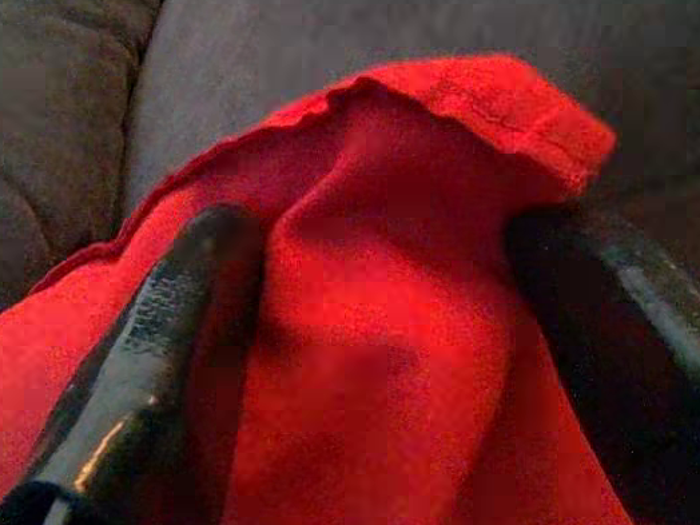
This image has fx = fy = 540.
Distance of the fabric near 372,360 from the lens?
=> The camera is 89 mm from the fabric near 372,360.
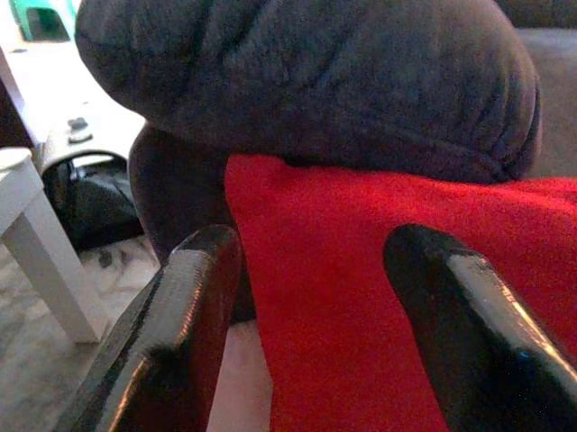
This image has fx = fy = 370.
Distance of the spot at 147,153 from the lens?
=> The camera is 212 mm from the spot at 147,153.
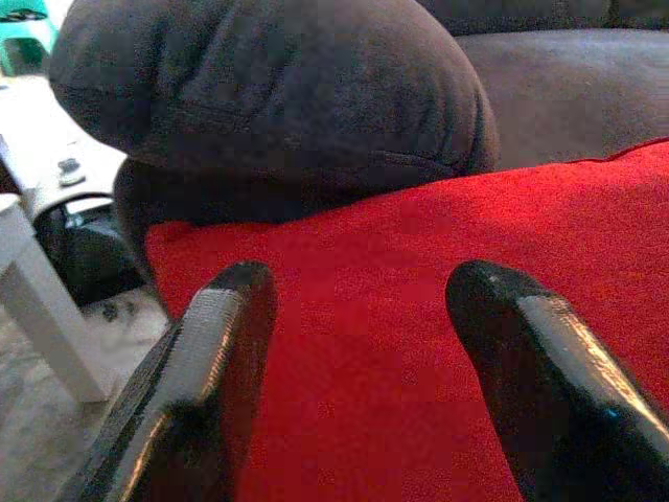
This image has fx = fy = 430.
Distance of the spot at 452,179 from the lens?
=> The camera is 244 mm from the spot at 452,179.
